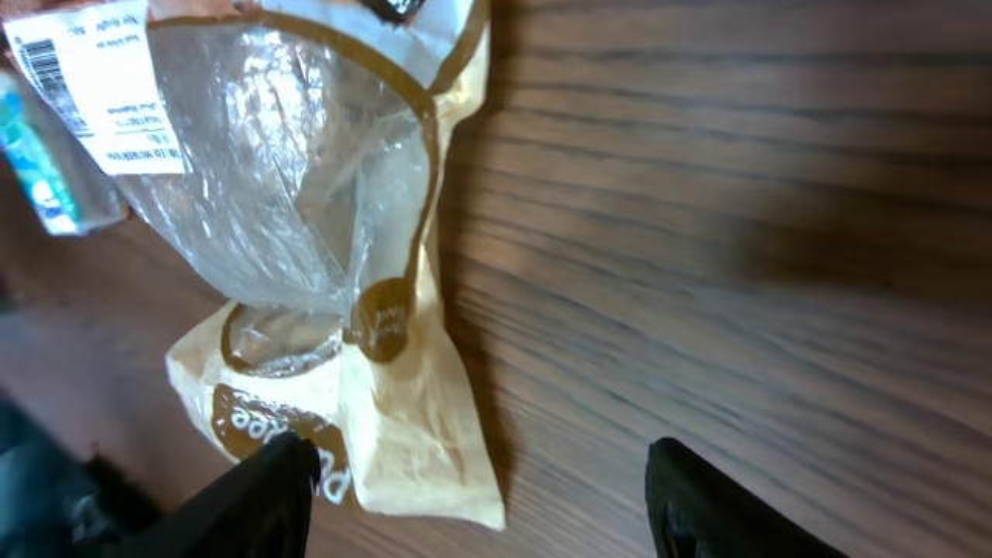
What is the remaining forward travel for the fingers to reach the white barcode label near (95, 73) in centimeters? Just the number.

5.6

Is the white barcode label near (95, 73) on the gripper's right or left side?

left

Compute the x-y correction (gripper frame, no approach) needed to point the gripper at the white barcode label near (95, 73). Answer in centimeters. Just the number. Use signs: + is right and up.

(-9.5, 6.6)

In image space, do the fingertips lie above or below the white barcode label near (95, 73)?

below

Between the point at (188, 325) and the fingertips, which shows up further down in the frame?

the fingertips

